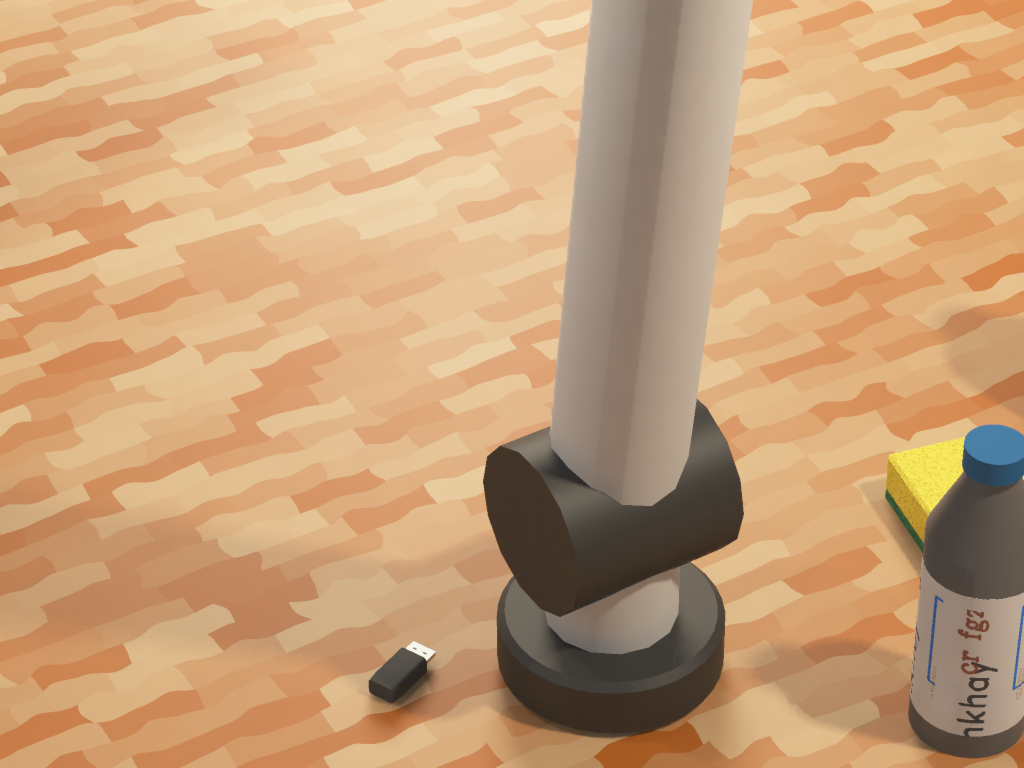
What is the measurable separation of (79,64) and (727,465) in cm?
70.9

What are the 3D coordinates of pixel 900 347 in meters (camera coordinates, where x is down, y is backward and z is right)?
(-0.021, -1.837, 0.224)

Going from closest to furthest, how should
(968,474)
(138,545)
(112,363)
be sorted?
(968,474) → (138,545) → (112,363)

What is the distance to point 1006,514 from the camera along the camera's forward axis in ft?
4.90

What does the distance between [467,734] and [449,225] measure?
0.44 meters

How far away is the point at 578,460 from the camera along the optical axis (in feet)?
4.96

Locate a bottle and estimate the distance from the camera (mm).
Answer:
(973,605), 1513 mm

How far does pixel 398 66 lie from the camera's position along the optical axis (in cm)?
207.9

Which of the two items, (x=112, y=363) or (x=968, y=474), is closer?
(x=968, y=474)

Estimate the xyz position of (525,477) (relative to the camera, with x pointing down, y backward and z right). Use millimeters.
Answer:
(45, -1530, 6)

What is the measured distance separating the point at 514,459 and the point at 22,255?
49.6cm

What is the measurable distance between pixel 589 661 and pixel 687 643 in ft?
0.17

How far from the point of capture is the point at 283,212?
76.75 inches

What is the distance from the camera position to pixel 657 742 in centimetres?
158.5

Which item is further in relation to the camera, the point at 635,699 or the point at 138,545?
the point at 138,545

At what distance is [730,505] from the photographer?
1.55m

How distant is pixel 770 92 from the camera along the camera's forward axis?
2050 mm

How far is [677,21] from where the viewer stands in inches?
51.83
